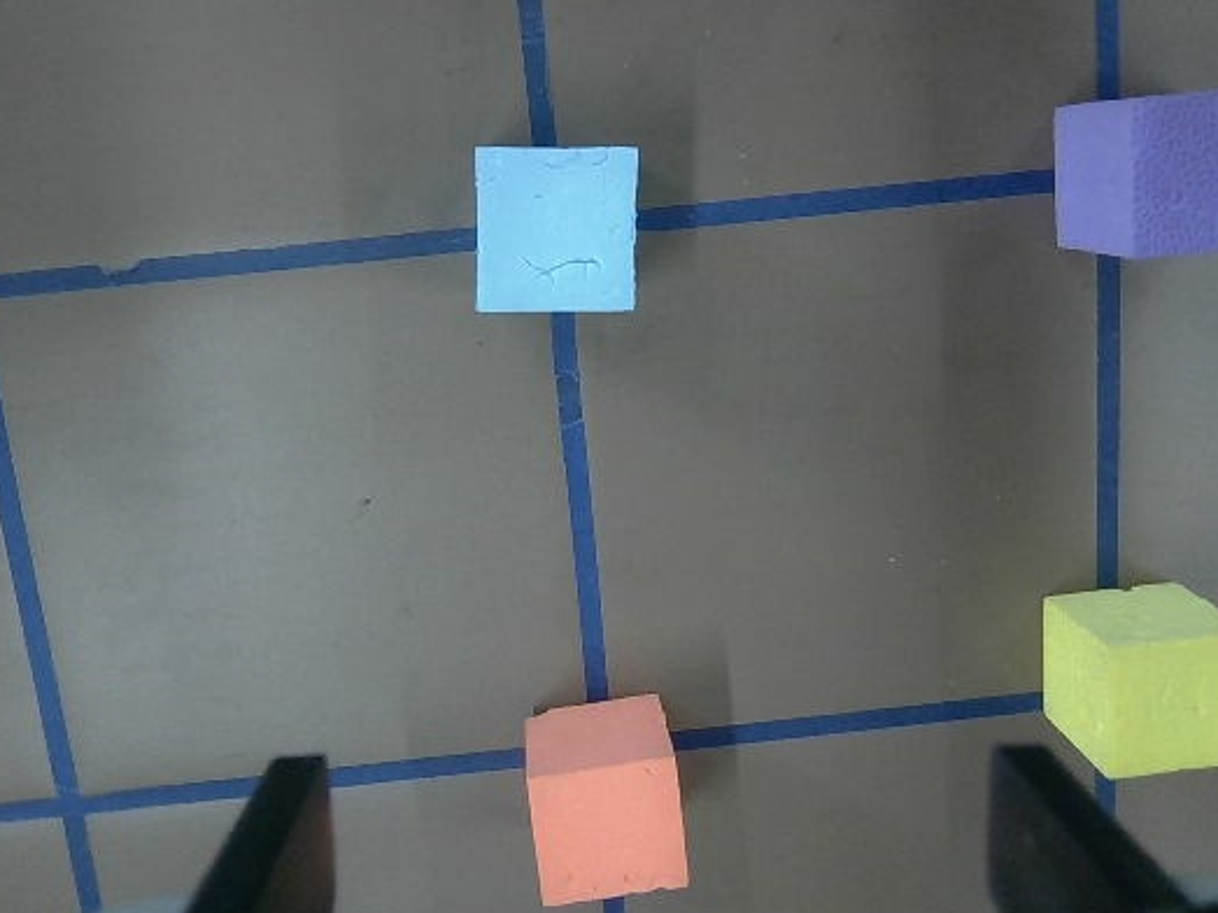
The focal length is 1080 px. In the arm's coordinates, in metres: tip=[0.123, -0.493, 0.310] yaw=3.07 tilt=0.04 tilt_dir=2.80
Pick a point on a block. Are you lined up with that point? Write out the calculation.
Block: at (1160, 175)
Going straight down, the gripper lands at: (577, 435)
Error right in the image ≈ 0.209 m
Error up in the image ≈ 0.099 m
Image right, in the arm's axes = (cos(yaw), sin(yaw)) = (cos(3.07), sin(3.07)) = (-0.997, 0.072)
Image up, in the arm's axes = (-sin(yaw), cos(yaw)) = (-0.072, -0.997)
Move = error right × image right + error up × image up = 0.209 × (-0.997, 0.072) + 0.099 × (-0.072, -0.997) = (-0.216, -0.084) m
New position = tip + move = (0.123, -0.493) + (-0.216, -0.084) = (-0.093, -0.577) m
Distance to move = √((-0.216)² + (-0.084)²) = 0.232 m
Lined up (within 0.02 m)? 0.232 ≥ 0.02, so no
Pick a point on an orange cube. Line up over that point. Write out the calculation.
Orange cube: at (602, 767)
Going straight down, the gripper lands at: (577, 435)
Error right in the image ≈ 0.005 m
Error up in the image ≈ -0.124 m
Image right, in the arm's axes = (cos(yaw), sin(yaw)) = (cos(3.07), sin(3.07)) = (-0.997, 0.072)
Image up, in the arm's axes = (-sin(yaw), cos(yaw)) = (-0.072, -0.997)
Move = error right × image right + error up × image up = 0.005 × (-0.997, 0.072) + (-0.124) × (-0.072, -0.997) = (0.004, 0.124) m
New position = tip + move = (0.123, -0.493) + (0.004, 0.124) = (0.127, -0.369) m
Distance to move = √(0.004² + 0.124²) = 0.124 m
Lined up before the move (within 0.02 m)? 0.124 ≥ 0.02, so no
